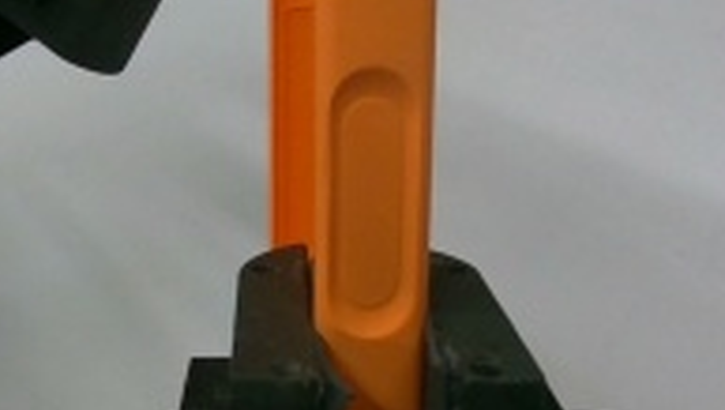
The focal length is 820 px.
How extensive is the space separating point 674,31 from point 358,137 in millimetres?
276

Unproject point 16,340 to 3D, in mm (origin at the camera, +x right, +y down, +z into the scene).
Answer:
(-125, 49, 282)

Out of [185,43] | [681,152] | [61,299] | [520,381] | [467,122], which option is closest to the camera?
[520,381]

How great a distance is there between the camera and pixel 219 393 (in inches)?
3.30

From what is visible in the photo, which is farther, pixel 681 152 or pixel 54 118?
pixel 54 118

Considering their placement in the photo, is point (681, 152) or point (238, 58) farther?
point (238, 58)

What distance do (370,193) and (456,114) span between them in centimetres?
24.2

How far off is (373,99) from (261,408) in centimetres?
3.2

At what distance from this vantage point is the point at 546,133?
0.300m

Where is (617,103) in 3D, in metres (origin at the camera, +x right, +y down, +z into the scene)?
(0.089, -0.035, 0.302)

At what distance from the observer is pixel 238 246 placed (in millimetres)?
293

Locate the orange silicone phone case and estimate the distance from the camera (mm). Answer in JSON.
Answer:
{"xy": [366, 250], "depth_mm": 86}

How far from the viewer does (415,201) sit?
86mm

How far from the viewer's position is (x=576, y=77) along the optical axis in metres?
0.321

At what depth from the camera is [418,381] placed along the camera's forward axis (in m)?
0.088

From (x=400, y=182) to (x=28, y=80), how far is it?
1.390 feet

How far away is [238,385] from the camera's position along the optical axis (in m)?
0.076

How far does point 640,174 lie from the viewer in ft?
0.886
